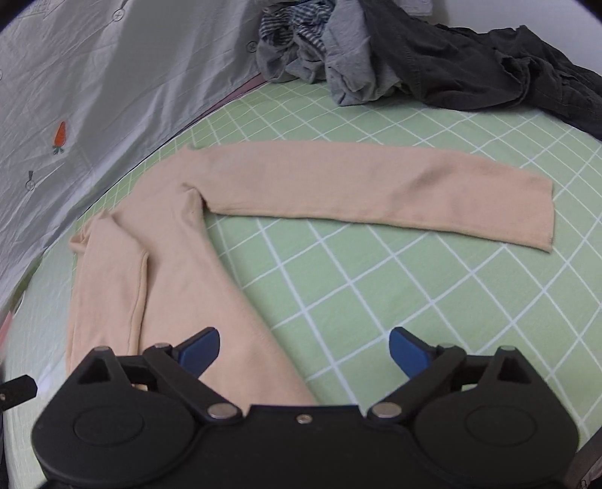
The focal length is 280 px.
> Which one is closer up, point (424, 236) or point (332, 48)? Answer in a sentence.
Comparing point (424, 236) and point (332, 48), the smaller distance from the camera belongs to point (424, 236).
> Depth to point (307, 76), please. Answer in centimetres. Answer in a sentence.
Point (307, 76) appears at a camera distance of 41.0 cm.
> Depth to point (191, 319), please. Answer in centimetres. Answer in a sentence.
In this image, the depth of point (191, 319) is roughly 22.2 cm.
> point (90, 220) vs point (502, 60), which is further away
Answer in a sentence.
Checking point (90, 220) against point (502, 60), the farther from the camera turns out to be point (90, 220).
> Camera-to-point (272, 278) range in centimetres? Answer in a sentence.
The range from the camera to point (272, 278) is 22.3 cm.
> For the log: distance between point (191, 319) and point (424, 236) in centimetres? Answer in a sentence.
A straight line from point (191, 319) to point (424, 236) would be 20.1 cm long.
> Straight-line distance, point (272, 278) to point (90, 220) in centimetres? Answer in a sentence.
The real-world distance between point (272, 278) and point (90, 220) is approximately 37.9 cm.
